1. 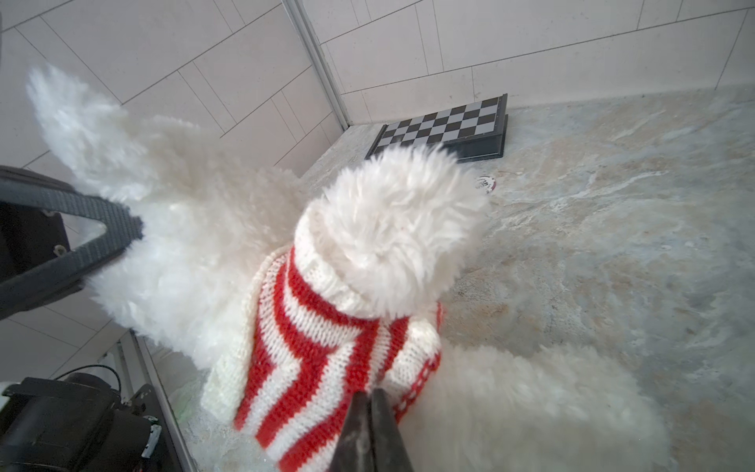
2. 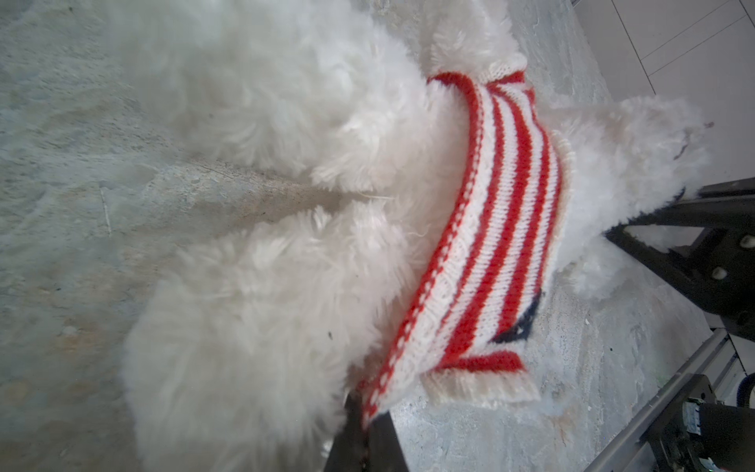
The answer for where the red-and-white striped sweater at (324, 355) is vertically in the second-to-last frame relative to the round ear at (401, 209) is down.
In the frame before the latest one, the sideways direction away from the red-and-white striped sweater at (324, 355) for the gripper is right.
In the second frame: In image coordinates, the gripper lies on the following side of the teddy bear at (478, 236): left.
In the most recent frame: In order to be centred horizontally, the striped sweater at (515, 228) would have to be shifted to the left.
